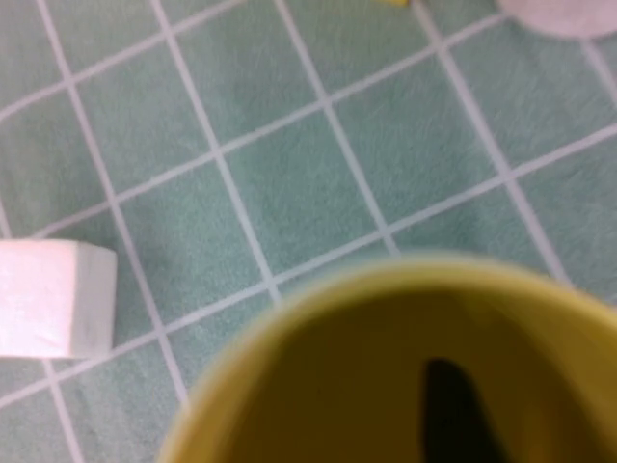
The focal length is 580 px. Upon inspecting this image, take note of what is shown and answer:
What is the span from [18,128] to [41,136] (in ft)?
0.035

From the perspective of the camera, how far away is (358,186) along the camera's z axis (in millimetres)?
202

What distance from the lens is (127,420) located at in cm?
20.1

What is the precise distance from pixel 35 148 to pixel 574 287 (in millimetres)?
198

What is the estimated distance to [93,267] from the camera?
0.187 m

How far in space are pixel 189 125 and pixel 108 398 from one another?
3.99 inches

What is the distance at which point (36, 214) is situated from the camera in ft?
0.719

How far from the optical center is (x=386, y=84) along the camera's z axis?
207 mm

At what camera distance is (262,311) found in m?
0.200

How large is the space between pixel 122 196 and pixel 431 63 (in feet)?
0.396

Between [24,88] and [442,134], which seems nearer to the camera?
[442,134]

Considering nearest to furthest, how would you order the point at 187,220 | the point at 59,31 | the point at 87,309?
the point at 87,309
the point at 187,220
the point at 59,31

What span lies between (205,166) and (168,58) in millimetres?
45

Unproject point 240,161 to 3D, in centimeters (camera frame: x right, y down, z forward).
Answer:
(-2.2, -2.8, 21.0)

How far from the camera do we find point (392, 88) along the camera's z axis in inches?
8.13

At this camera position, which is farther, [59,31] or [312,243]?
[59,31]

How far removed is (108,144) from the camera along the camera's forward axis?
0.719 ft

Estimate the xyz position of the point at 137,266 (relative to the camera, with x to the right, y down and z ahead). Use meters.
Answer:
(-0.059, 0.010, 0.210)

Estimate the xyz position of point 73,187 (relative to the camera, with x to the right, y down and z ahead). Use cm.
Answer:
(-8.5, -1.9, 21.9)

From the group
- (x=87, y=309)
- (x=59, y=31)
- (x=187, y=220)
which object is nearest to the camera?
(x=87, y=309)

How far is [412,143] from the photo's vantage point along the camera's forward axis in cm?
20.2

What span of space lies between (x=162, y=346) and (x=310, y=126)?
0.094 m
